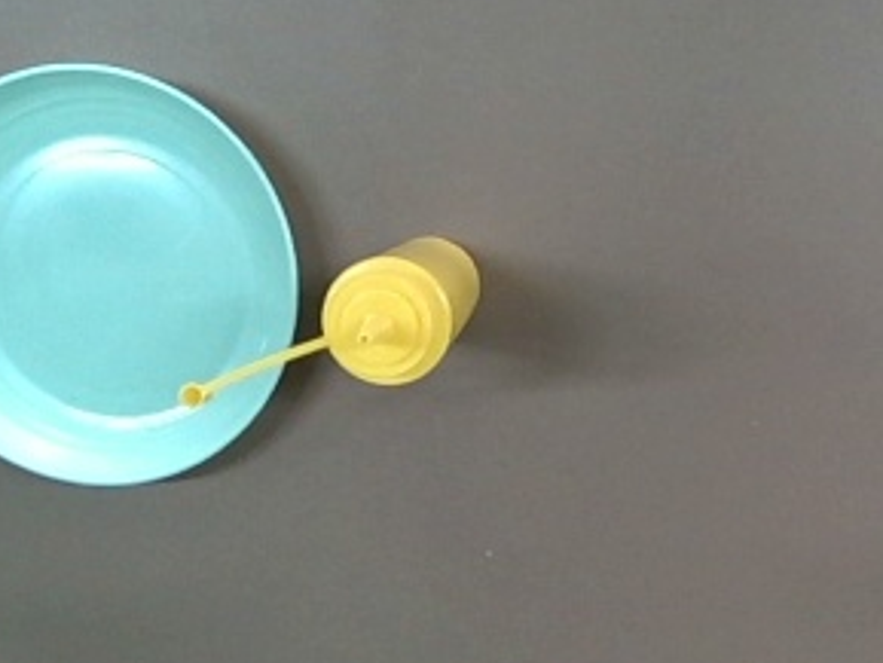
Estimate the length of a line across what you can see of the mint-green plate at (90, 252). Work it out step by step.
Actual span ≈ 19.9 cm
Edge pixels: (91, 65), (91, 484)
Span in the image = 484 − 65 = 419 px
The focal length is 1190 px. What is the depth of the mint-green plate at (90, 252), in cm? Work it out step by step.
Distance from the camera = focal length × actual span / span in the image = 1190 × 19.9 / 419 = 56.5 cm
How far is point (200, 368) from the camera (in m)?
0.58
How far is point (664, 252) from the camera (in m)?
0.57
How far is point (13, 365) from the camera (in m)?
0.58
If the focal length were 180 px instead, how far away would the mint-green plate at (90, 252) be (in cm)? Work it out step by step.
Distance from the camera = focal length × actual span / span in the image = 180 × 19.9 / 419 = 8.5 cm
